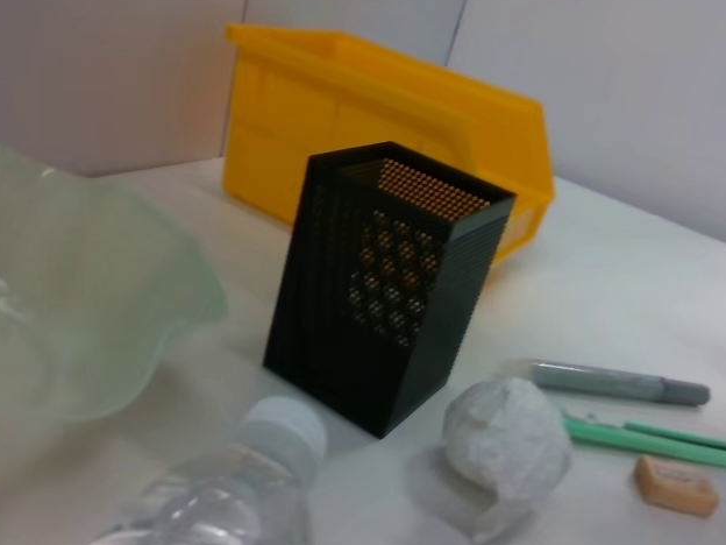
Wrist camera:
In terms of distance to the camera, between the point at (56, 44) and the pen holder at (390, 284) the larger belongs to the point at (56, 44).
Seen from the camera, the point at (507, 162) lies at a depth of 53.3 cm.
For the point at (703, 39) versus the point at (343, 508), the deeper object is the point at (703, 39).
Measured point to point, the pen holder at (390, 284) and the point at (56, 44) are 27.7 cm apart.
